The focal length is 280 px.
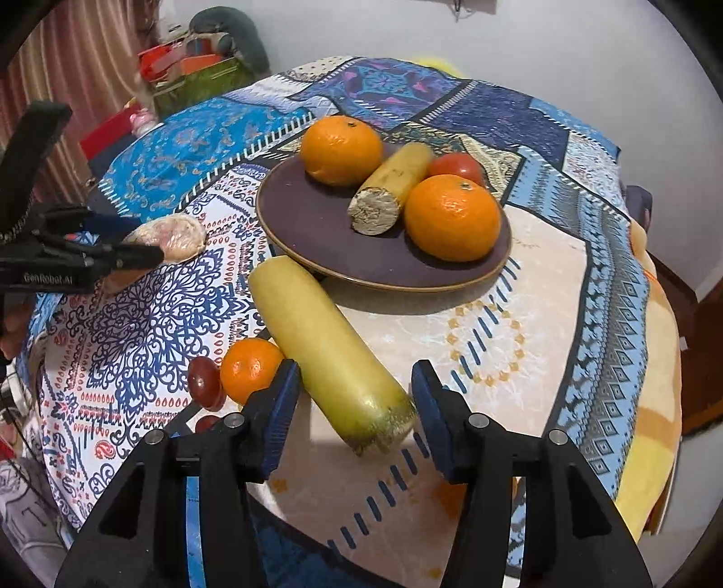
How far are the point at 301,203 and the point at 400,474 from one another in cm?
19.1

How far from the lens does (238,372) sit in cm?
11.8

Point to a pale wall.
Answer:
(542,50)

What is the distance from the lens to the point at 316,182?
22.1 cm

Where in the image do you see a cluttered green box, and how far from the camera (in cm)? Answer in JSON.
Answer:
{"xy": [199, 82], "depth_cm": 89.6}

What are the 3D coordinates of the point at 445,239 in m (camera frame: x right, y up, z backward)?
(0.054, 0.035, -0.153)

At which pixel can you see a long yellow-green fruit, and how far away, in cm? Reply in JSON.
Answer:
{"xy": [326, 344], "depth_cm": 12.1}

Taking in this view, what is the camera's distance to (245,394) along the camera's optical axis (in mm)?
117

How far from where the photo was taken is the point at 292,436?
12.3cm

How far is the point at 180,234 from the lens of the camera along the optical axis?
18.0cm

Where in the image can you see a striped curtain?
(91, 59)

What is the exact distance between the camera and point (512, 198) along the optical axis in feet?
0.765

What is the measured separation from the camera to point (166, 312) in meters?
0.161

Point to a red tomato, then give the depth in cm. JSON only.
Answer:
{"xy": [457, 165], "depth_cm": 18.4}

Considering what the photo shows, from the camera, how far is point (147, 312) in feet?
0.529

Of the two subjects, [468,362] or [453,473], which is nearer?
[453,473]

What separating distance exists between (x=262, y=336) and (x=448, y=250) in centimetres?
11.9

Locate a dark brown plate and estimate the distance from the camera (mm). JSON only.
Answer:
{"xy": [307, 235], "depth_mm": 175}

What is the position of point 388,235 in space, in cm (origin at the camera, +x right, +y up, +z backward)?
(2.5, 4.4, -19.0)

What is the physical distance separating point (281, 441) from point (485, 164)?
1.038ft

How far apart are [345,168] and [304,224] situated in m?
0.054

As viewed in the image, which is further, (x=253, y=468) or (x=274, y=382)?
(x=274, y=382)

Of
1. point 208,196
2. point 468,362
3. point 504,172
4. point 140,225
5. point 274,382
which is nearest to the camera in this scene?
point 274,382
